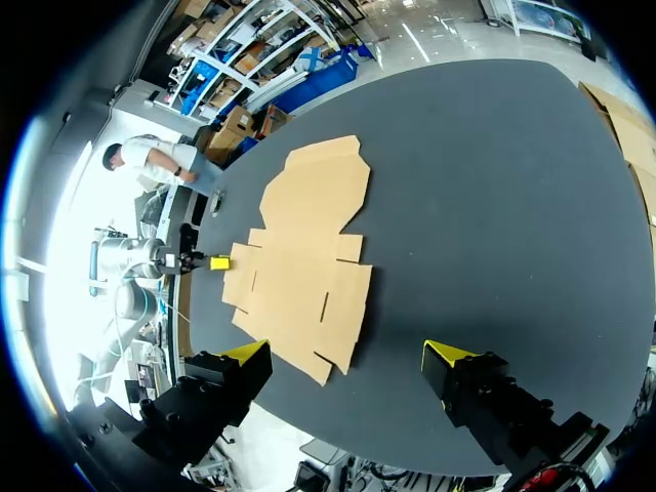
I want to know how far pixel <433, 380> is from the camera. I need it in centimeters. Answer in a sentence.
From the viewpoint of this photo, pixel <433, 380> is 9.1 cm away.
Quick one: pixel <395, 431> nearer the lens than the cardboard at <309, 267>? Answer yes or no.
yes
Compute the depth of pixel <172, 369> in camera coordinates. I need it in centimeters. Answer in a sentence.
In this image, the depth of pixel <172, 369> is roughly 95.0 cm.
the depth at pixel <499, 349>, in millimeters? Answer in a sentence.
Seen from the camera, pixel <499, 349> lies at a depth of 171 mm.
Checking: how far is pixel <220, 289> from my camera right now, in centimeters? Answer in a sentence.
The range from the camera to pixel <220, 289> is 50.4 cm.
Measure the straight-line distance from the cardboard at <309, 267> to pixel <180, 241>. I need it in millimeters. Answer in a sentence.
The straight-line distance between the cardboard at <309, 267> and pixel <180, 241> is 303 mm.
